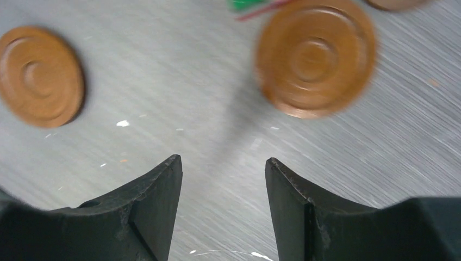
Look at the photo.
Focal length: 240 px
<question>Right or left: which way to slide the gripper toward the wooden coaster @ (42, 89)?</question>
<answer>left</answer>
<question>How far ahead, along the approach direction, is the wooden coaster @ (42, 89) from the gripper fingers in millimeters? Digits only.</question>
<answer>125</answer>
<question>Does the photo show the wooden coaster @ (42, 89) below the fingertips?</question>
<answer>no</answer>
